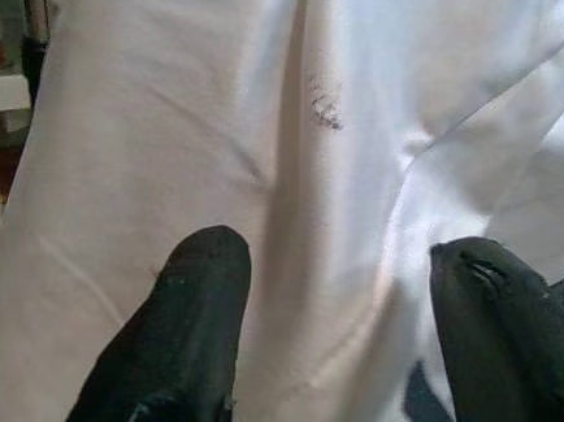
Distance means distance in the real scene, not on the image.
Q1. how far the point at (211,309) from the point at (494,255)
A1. It comes to 0.045 metres.

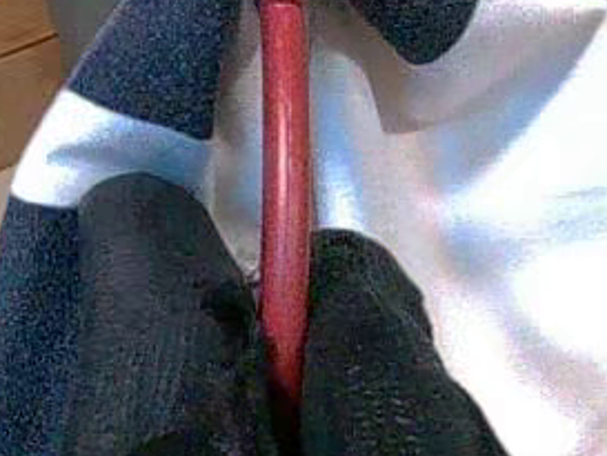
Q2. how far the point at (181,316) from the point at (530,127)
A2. It comes to 0.079 metres.

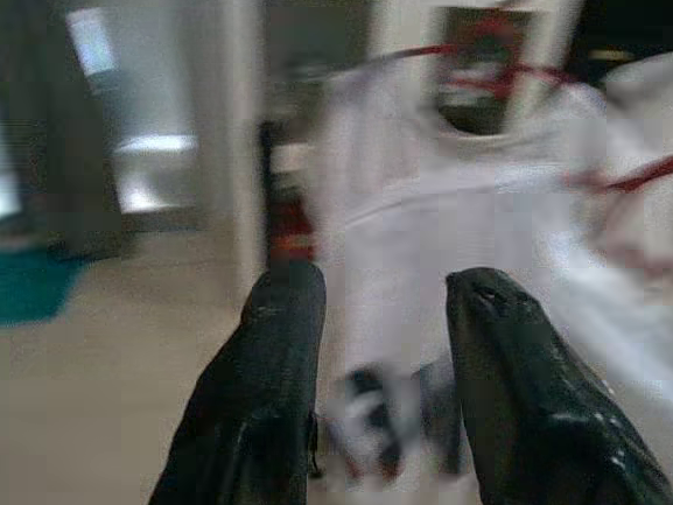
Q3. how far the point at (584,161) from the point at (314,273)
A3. It comes to 0.425 metres.

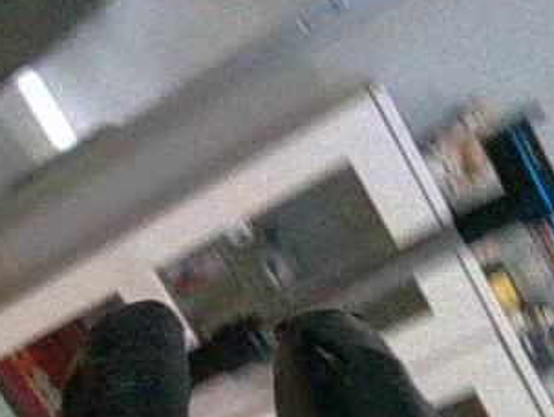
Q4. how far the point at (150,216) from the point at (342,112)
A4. It comes to 0.278 metres.

